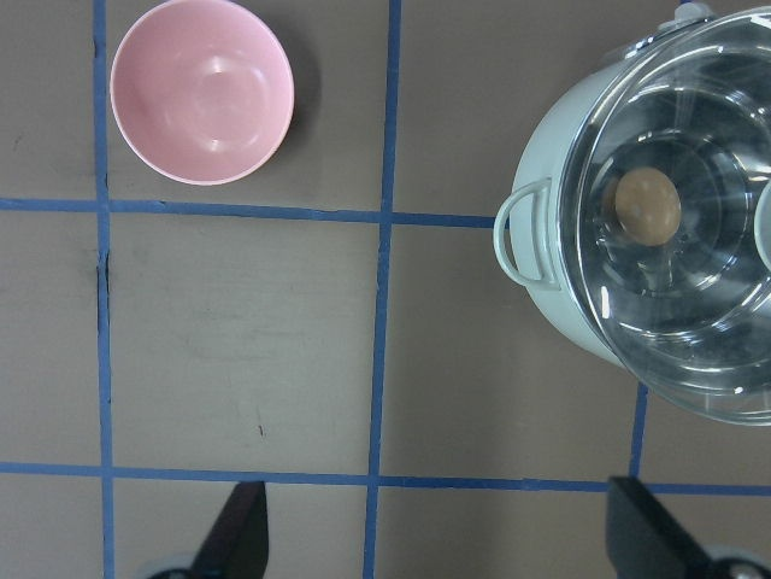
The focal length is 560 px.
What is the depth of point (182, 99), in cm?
45.0
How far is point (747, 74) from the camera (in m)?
0.387
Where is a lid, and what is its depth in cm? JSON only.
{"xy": [667, 174], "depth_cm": 43.8}
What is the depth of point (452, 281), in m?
0.486
